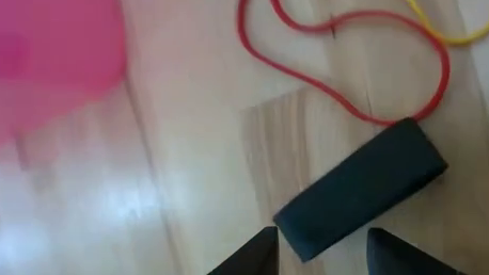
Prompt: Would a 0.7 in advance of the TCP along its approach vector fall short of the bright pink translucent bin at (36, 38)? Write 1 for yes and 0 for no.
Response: 1

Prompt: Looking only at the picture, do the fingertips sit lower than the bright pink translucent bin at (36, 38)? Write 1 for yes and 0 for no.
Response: 1.

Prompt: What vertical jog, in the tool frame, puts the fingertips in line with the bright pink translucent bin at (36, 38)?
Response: Up by 6.2 cm.

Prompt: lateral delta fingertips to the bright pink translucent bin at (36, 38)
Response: Left by 10.4 cm.

